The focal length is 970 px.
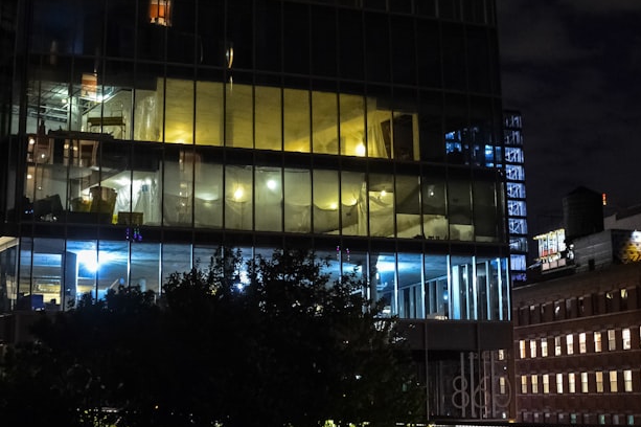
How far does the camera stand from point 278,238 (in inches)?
1567

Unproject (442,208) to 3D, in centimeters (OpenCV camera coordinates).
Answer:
(534, -20, 4288)

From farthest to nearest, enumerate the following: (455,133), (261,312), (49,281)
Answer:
(455,133) → (49,281) → (261,312)

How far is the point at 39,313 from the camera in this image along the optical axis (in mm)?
36311

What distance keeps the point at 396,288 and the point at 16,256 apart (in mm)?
15833

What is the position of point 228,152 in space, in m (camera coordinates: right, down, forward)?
(-3.81, -2.53, 39.96)

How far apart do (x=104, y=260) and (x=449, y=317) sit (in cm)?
1497

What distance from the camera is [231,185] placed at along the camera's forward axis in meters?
39.8

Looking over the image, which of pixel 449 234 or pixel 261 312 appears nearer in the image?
pixel 261 312

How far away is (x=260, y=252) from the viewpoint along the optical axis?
129 feet

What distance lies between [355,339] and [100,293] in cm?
2121

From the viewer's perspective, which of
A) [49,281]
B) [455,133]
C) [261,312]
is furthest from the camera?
[455,133]

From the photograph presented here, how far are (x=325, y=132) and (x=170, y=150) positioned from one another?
6.84 m

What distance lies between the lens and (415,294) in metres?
42.2

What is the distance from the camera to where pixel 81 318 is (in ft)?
72.9

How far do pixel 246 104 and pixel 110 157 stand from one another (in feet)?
20.5

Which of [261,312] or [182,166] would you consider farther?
[182,166]

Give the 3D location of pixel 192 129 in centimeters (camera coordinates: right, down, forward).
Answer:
(-524, -346, 3968)

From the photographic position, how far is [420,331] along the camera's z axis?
1633 inches

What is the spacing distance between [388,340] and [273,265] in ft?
9.29

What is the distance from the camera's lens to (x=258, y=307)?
19.1 meters

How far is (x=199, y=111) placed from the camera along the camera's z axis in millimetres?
39902
